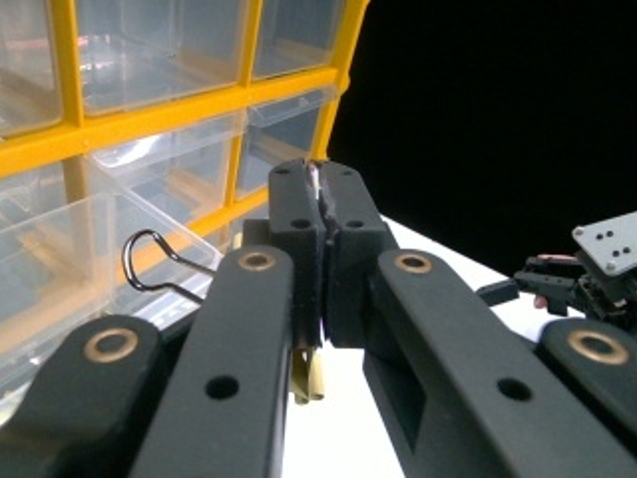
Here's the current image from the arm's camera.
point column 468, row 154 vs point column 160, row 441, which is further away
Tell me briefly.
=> Point column 468, row 154, I'd say.
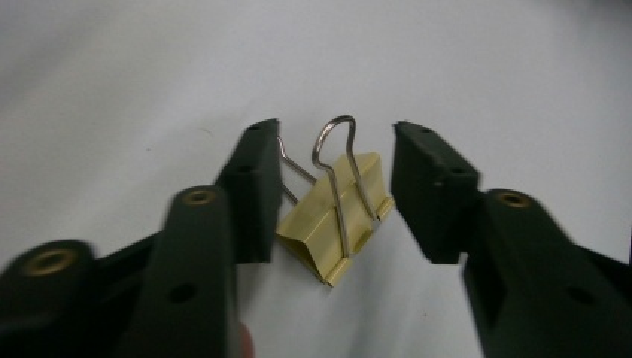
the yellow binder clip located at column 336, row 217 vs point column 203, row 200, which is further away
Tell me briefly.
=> The yellow binder clip located at column 336, row 217, I'd say.
